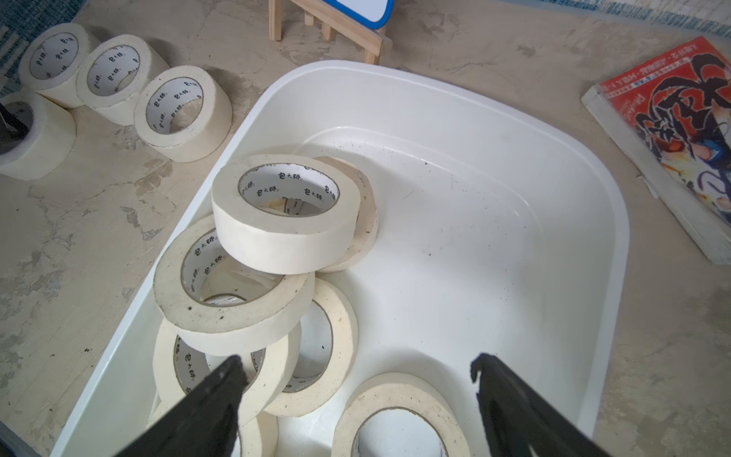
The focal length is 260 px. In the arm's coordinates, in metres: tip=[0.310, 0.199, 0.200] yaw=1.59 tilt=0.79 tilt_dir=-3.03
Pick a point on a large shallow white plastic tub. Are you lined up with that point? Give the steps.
Large shallow white plastic tub: at (494, 238)
Spot straight below the gripper: (378, 336)
Gap right in the picture ≈ 0.129 m
Gap up in the picture ≈ 0.096 m
Picture right, in the arm's axes = (cos(yaw), sin(yaw)) = (cos(1.59), sin(1.59)) = (-0.019, 1.000)
Picture up, in the arm's axes = (-sin(yaw), cos(yaw)) = (-1.000, -0.019)
Move = gap right × picture right + gap up × picture up = 0.129 × (-0.019, 1.000) + 0.096 × (-1.000, -0.019) = (-0.098, 0.127) m
Target = tip + move = (0.310, 0.199) + (-0.098, 0.127) = (0.212, 0.326) m
Length of the move = √((-0.098)² + 0.127²) = 0.160 m
Lined up (within 0.02 m)? 0.160 ≥ 0.02, so no
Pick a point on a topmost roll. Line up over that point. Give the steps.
Topmost roll: at (284, 238)
Spot straight below the gripper: (378, 336)
Gap right in the picture ≈ -0.059 m
Gap up in the picture ≈ 0.065 m
Picture right, in the arm's axes = (cos(yaw), sin(yaw)) = (cos(1.59), sin(1.59)) = (-0.019, 1.000)
Picture up, in the arm's axes = (-sin(yaw), cos(yaw)) = (-1.000, -0.019)
Move = gap right × picture right + gap up × picture up = -0.059 × (-0.019, 1.000) + 0.065 × (-1.000, -0.019) = (-0.064, -0.060) m
Target = tip + move = (0.310, 0.199) + (-0.064, -0.060) = (0.246, 0.139) m
Length of the move = √((-0.064)² + (-0.060)²) = 0.088 m
Lined up to begin with (within 0.02 m)? 0.088 ≥ 0.02, so no
